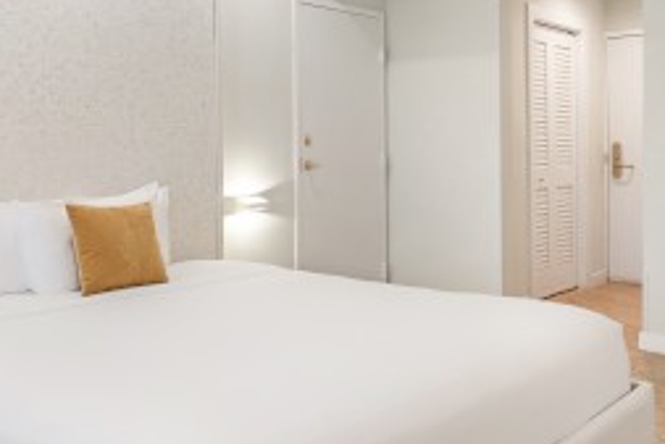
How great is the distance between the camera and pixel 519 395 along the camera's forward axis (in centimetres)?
198

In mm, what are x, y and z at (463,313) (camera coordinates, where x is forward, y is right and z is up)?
(2530, 401, -290)

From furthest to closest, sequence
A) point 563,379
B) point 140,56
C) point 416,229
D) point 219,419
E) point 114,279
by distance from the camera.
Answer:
1. point 416,229
2. point 140,56
3. point 114,279
4. point 563,379
5. point 219,419

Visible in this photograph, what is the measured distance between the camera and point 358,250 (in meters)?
5.21

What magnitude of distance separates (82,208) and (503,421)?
5.84 ft

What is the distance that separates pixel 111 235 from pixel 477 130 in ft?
9.59

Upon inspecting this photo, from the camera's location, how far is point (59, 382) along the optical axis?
1.72m

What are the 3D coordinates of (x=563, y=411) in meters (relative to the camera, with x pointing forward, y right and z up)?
(2.17, 0.60, -0.50)

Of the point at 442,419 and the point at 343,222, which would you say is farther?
the point at 343,222

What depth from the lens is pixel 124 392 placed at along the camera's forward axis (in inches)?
64.4

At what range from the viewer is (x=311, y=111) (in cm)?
476

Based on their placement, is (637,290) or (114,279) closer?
(114,279)

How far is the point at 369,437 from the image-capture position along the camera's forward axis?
153 cm

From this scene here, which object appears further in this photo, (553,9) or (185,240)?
(553,9)

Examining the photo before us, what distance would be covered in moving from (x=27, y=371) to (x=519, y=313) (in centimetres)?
153

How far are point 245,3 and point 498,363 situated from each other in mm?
2944

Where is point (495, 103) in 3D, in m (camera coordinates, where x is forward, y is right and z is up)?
(5.06, 1.01, 0.76)

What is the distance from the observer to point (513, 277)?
532 centimetres

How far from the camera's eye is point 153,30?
12.1ft

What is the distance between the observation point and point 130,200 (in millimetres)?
3362

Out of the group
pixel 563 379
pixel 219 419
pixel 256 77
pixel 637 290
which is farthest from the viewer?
pixel 637 290

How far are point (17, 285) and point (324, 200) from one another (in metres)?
2.41

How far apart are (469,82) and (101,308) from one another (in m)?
3.31
